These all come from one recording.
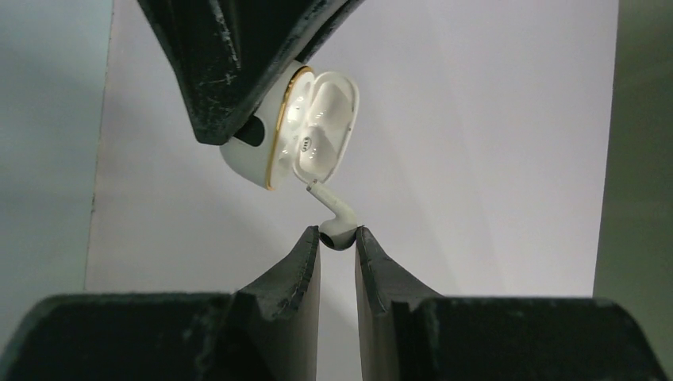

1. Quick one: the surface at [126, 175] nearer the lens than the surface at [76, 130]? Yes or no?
No.
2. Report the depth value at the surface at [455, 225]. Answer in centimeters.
The depth is 63.2 centimeters.
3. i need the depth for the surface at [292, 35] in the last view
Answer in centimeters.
The camera is 9.4 centimeters from the surface at [292, 35] in the last view.
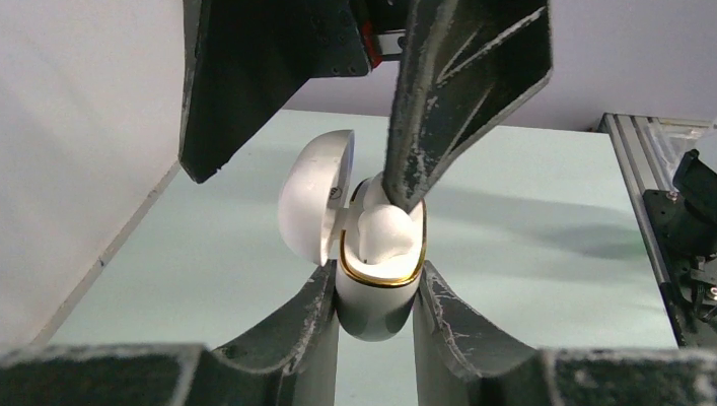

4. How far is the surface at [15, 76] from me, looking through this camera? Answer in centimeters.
About 49.0 centimeters from the camera.
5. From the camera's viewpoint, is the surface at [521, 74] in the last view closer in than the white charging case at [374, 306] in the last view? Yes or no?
No.
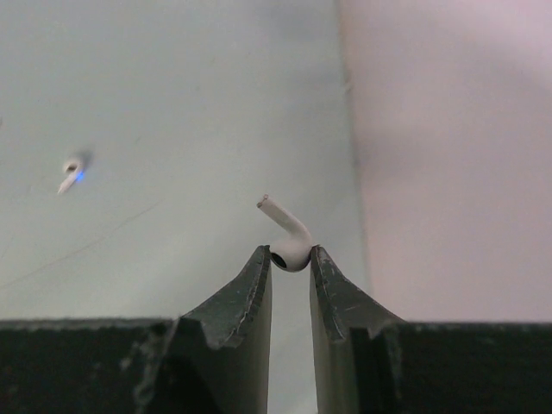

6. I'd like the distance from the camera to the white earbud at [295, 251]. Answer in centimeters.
That's 13.5 centimeters.
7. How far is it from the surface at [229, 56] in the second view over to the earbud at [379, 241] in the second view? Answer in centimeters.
11.2 centimeters or so.
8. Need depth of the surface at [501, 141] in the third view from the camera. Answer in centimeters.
It's roughly 49.0 centimeters from the lens.
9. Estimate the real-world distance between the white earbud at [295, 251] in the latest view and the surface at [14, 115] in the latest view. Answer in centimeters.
roughly 27.9 centimeters
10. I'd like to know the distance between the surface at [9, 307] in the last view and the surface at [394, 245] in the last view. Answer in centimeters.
The distance is about 56.3 centimeters.
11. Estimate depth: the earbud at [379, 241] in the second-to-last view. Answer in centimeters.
Depth: 10.6 centimeters.
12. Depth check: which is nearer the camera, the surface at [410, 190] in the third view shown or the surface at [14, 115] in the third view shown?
That's the surface at [14, 115] in the third view shown.
